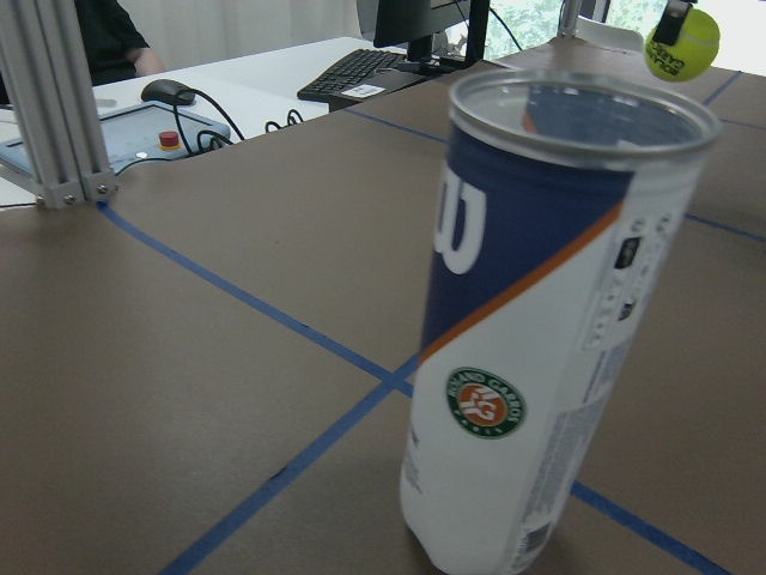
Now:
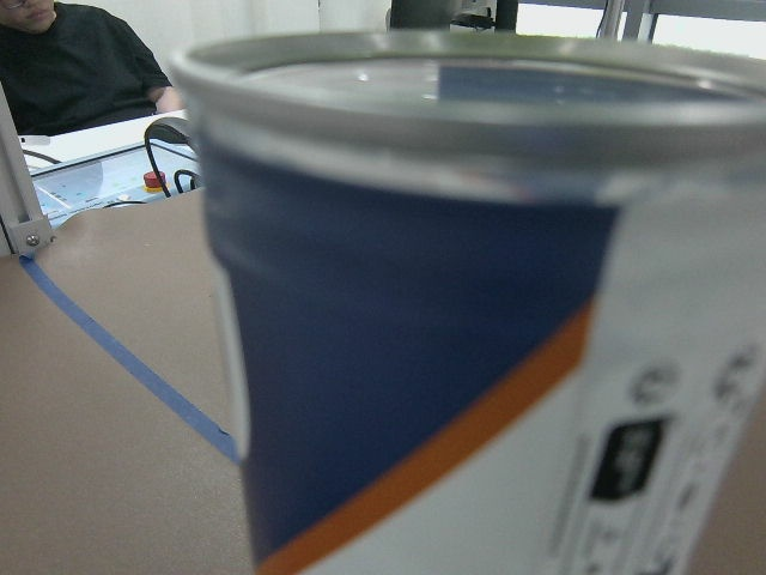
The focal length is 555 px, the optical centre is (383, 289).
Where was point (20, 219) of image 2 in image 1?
[93, 171]
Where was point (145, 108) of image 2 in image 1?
[125, 69]
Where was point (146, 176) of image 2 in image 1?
[162, 136]
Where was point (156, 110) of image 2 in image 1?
[136, 71]
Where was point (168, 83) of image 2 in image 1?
[145, 43]
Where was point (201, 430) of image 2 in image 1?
[288, 324]
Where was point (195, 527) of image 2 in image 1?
[302, 382]
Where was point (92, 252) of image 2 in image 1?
[154, 199]
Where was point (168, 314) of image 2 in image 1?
[235, 246]
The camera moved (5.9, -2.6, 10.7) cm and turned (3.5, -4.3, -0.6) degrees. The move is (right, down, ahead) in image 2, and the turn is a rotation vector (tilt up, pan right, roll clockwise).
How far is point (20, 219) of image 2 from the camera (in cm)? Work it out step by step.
Match in image 1: (93, 171)
Lens distortion: small
Without the rotation = (93, 171) rotated by (-3.5, 4.3, 0.6) degrees = (148, 207)
Shift in x = 148 - 20 = 128 px
Pixels from centre = 148 - 383 = -235 px
Depth = (focal length * move right - pixels from centre * move ahead) / shift = (555 * 5.9 - (-235) * 10.7) / 128 = (3274.5 - (-2514.5)) / 128 = 5789 / 128 = 45.2 cm
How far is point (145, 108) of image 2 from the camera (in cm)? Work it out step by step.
Match in image 1: (125, 69)
Lens distortion: small
Without the rotation = (125, 69) rotated by (-3.5, 4.3, 0.6) degrees = (181, 111)
Shift in x = 181 - 145 = 36 px
Pixels from centre = 181 - 383 = -202 px
Depth = (focal length * move right - pixels from centre * move ahead) / shift = (555 * 5.9 - (-202) * 10.7) / 36 = (3274.5 - (-2161.4)) / 36 = 5435.9 / 36 = 151.0 cm
